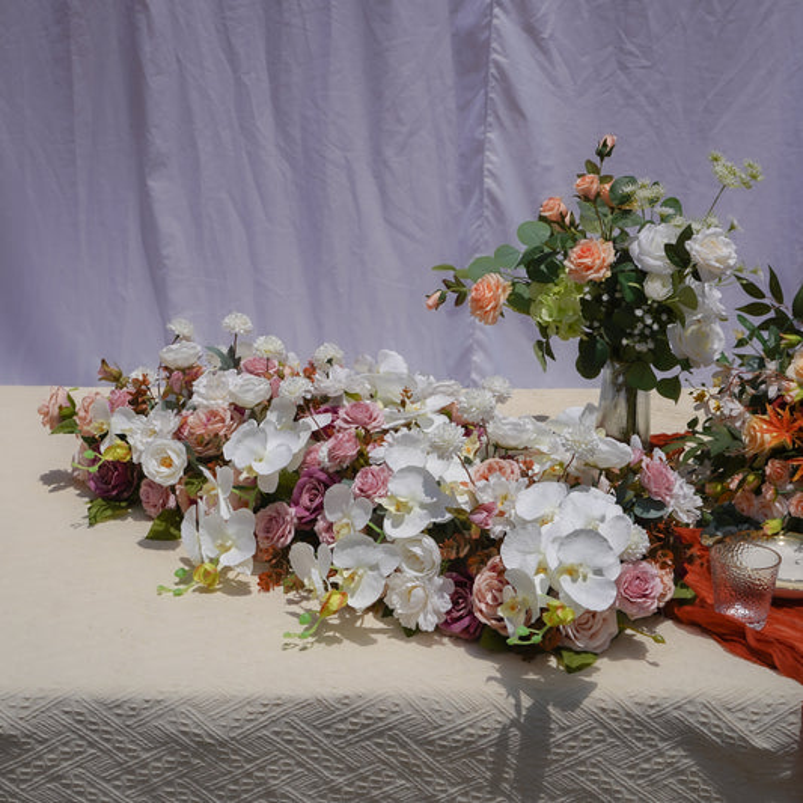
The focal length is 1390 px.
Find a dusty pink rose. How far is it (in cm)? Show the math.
Pixel: (490, 594)
Endpoints: (490, 625), (491, 558)
Size in pixels = √((491 - 490)² + (625 - 558)²) = 67 px
Real size ≈ 7.1 cm
Distance = focal length · real size / size in pixels = 1390 · 7.1 / 67 = 147.3 cm
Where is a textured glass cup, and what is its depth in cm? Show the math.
Pixel: (744, 580)
Endpoints: (737, 541), (754, 628)
Size in pixels = √((754 - 737)² + (628 - 541)²) = 89 px
Real size ≈ 9.7 cm
Distance = focal length · real size / size in pixels = 1390 · 9.7 / 89 = 151.5 cm
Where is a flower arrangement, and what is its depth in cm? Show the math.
Pixel: (383, 490)
Endpoints: (39, 409), (672, 562)
Size in pixels = √((672 - 39)² + (562 - 409)²) = 651 px
Real size ≈ 73.7 cm
Distance = focal length · real size / size in pixels = 1390 · 73.7 / 651 = 157.4 cm
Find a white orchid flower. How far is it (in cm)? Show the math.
Pixel: (363, 568)
Endpoints: (362, 534), (363, 609)
Size in pixels = √((363 - 362)² + (609 - 534)²) = 75 px
Real size ≈ 8.2 cm
Distance = focal length · real size / size in pixels = 1390 · 8.2 / 75 = 152.0 cm
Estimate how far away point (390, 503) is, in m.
1.509
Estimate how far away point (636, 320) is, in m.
1.759
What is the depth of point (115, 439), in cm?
179.3
